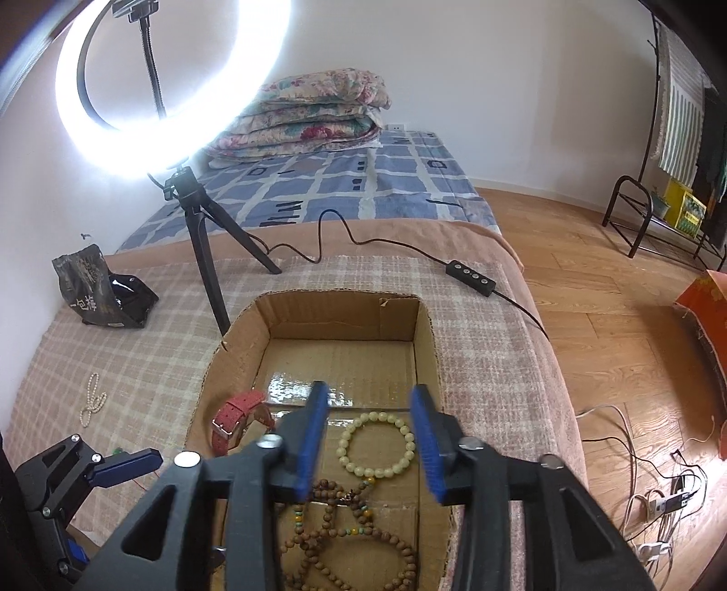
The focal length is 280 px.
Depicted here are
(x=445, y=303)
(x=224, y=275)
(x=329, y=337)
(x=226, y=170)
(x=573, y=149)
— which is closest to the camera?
(x=329, y=337)

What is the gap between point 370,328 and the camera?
27.4 centimetres

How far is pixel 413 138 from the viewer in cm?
103.8

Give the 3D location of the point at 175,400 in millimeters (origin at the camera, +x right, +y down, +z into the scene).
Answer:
(-208, 93, 245)

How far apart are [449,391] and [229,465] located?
8.39 inches

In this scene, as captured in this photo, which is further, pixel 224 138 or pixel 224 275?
pixel 224 138

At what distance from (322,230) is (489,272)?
0.897 ft

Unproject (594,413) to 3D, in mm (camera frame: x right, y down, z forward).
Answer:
(581, 249, 498)

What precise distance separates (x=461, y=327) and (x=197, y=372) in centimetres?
30.0

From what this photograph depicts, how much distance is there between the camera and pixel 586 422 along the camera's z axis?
0.489 meters

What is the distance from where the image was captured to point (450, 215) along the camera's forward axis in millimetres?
501

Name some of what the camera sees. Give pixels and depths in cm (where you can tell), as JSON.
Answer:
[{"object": "pale bead bracelet", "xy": [380, 443]}, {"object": "black bag", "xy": [102, 291]}, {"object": "red watch", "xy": [236, 418], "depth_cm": 17.4}, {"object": "cardboard box", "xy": [346, 309], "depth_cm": 26.2}, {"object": "black tripod", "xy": [205, 246], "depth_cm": 26.3}, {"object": "pearl necklace", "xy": [93, 400]}]

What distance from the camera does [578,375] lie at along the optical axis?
580mm

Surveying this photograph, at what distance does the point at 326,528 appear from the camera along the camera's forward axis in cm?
15.7

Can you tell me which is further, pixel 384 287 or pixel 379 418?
pixel 384 287

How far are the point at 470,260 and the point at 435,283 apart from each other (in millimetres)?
81

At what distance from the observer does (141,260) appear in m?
0.462

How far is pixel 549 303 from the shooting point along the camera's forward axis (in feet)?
2.513
